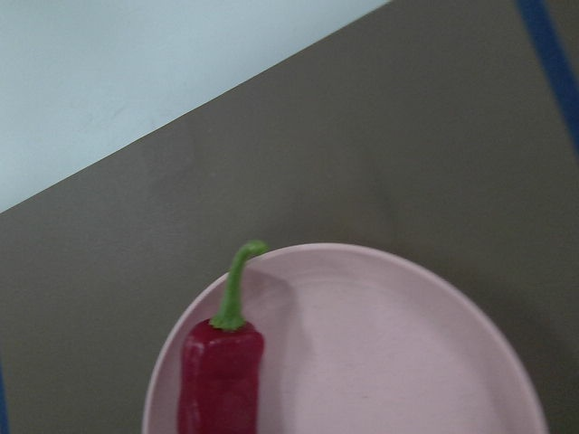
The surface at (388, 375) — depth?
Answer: About 20.6 cm.
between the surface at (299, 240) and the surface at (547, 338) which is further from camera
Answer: The surface at (299, 240).
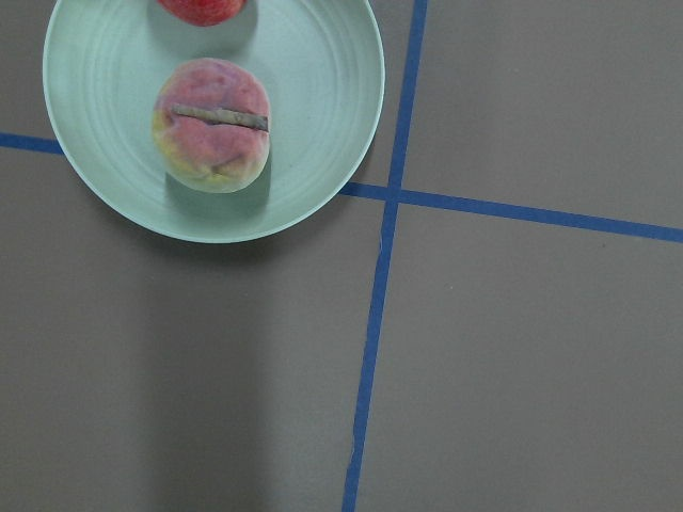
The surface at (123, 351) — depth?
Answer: About 36.7 cm.
